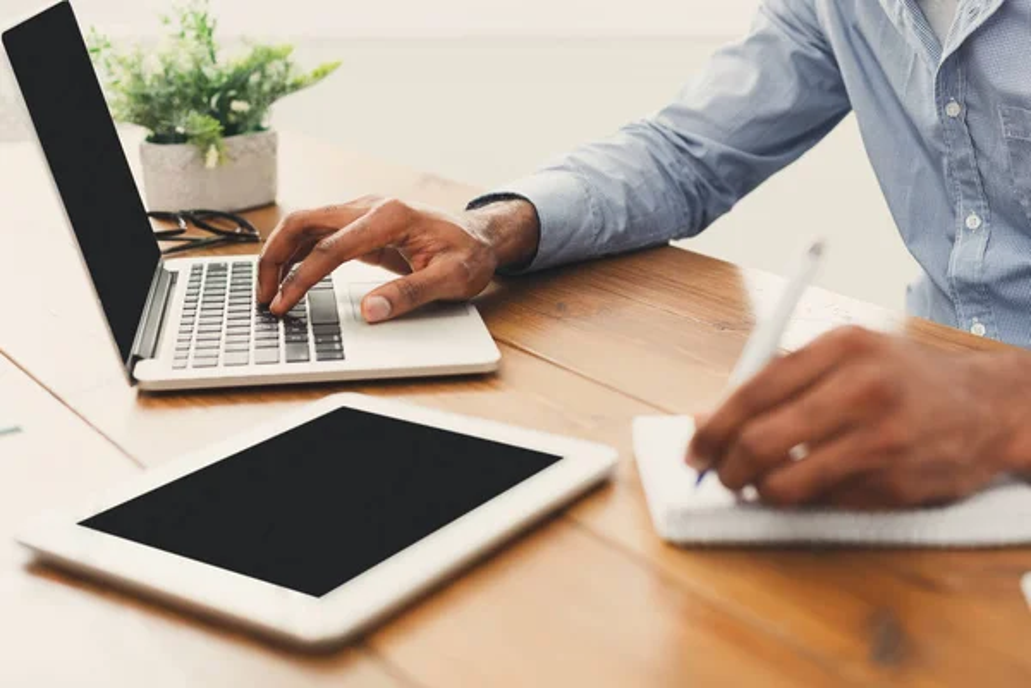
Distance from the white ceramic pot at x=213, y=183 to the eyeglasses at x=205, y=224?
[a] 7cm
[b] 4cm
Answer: [b] 4cm
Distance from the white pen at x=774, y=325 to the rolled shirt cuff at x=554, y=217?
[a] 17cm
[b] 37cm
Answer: [b] 37cm
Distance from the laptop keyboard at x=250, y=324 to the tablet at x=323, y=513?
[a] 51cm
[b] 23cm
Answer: [b] 23cm
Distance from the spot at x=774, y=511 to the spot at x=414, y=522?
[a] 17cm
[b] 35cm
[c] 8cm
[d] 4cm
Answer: [a] 17cm
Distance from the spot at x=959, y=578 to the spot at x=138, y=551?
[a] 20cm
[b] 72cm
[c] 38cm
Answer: [c] 38cm
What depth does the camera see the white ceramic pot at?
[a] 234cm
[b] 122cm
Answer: [b] 122cm
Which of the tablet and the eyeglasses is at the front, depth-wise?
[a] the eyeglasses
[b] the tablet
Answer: [b] the tablet
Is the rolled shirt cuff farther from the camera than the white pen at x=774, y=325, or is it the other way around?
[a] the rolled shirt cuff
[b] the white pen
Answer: [a] the rolled shirt cuff
